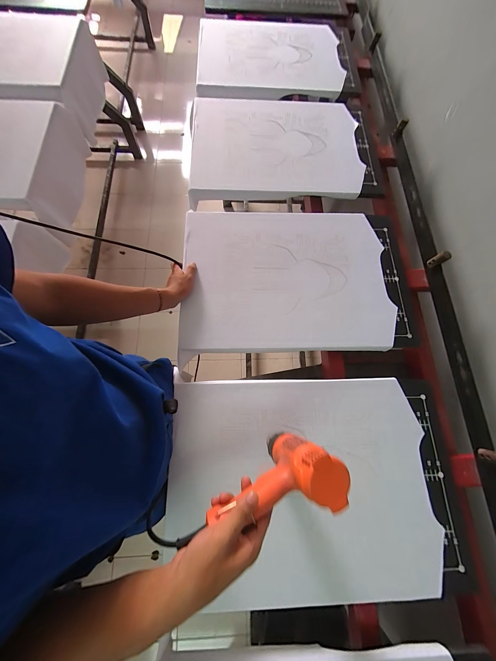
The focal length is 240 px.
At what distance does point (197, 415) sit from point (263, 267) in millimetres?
411

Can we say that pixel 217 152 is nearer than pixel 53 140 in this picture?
Yes

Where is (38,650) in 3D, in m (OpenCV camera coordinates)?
(-0.209, 0.318, 0.240)

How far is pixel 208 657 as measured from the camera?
43.8cm

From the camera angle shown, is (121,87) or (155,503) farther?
(121,87)

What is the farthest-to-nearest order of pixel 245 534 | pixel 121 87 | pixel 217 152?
pixel 121 87
pixel 217 152
pixel 245 534

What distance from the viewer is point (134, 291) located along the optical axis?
49.7 cm

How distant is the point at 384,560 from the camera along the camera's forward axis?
1.471ft

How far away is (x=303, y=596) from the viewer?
0.44 metres

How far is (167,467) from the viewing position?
495mm

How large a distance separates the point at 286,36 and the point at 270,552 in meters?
1.74

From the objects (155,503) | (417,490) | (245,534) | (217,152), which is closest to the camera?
(245,534)

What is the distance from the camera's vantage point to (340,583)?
44.8 centimetres

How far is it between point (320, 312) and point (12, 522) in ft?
1.96

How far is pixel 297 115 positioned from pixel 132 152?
190.3 centimetres

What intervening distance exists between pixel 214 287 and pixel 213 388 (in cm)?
26.3

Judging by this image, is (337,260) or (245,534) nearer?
(245,534)

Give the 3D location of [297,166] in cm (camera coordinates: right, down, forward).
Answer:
(16.4, -53.9, 79.6)

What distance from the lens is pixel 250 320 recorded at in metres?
0.61

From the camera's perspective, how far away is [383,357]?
0.73 meters

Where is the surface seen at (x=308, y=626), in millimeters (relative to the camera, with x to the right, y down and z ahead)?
(139, 677, 553)

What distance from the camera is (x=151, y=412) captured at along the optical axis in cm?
36.3

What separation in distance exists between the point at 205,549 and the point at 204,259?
593 millimetres
